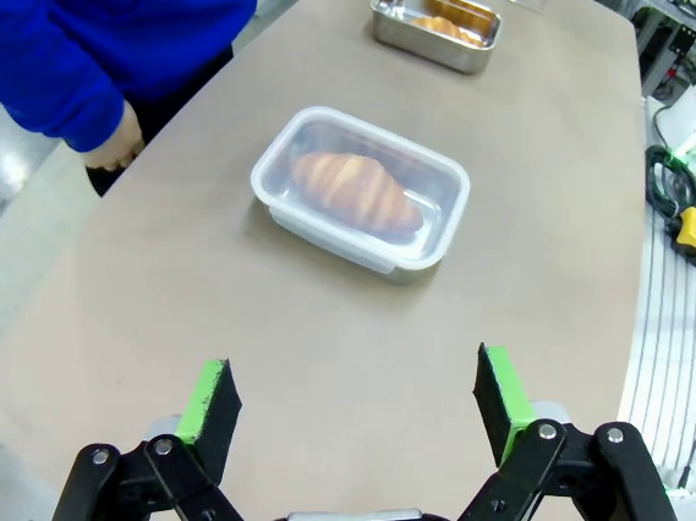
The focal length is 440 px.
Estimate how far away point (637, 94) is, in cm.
64.8
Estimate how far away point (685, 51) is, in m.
1.358
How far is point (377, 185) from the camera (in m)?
0.432
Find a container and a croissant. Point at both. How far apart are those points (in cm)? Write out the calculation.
Container: at (432, 184), depth ≈ 44.7 cm
Croissant: at (350, 185), depth ≈ 42.9 cm
Gap in the image plane ≈ 8.4 cm
Depth gap = 44.7 − 42.9 = 1.8 cm
Straight-line distance = √(gap in the image plane² + depth gap²) = √(8.4² + 1.8²) = 8.6 cm
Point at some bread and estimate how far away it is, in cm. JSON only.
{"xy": [439, 25], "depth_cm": 58.5}
